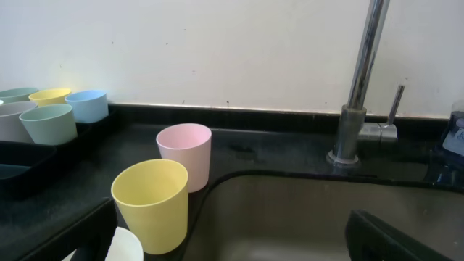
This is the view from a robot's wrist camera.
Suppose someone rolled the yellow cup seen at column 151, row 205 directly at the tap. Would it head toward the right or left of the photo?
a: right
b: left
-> a
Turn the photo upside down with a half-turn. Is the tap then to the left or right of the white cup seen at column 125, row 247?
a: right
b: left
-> b
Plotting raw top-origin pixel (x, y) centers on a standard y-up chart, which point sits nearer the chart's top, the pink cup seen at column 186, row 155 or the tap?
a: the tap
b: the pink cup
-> b
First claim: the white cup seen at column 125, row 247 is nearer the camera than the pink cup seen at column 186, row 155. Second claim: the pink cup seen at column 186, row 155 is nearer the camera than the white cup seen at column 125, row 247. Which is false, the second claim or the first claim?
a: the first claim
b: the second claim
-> b
